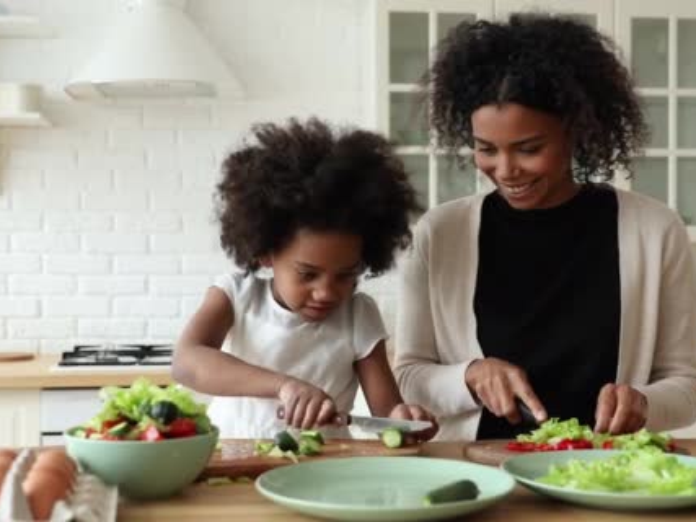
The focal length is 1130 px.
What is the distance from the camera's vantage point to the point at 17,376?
11.2 ft

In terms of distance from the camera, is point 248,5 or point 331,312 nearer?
point 331,312

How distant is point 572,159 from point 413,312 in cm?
42

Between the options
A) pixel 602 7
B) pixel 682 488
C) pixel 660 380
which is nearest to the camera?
pixel 682 488

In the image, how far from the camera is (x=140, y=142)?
4049 mm

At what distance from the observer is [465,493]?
1209 millimetres

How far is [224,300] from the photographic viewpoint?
82.3 inches

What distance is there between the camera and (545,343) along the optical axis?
203 cm

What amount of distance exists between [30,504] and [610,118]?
1.32 m

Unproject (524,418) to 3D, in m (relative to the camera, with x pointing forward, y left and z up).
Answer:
(1.99, -0.31, -0.28)

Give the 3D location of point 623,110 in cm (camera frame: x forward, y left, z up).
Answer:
(207, -51, 28)

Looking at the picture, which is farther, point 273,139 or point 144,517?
point 273,139

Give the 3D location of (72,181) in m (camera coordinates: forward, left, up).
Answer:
(4.03, 0.98, 0.28)

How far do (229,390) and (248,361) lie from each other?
0.20 metres

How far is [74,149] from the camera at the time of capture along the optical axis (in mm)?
4027

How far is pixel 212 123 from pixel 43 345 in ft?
3.25

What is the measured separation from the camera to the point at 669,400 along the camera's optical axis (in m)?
1.89

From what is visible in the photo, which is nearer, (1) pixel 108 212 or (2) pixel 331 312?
(2) pixel 331 312

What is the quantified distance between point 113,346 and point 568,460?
8.75ft

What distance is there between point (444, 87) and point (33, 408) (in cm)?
192

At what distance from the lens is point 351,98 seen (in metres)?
4.13

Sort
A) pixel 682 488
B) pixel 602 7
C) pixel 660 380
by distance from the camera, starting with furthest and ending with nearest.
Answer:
pixel 602 7, pixel 660 380, pixel 682 488

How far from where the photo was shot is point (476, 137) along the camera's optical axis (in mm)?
1948
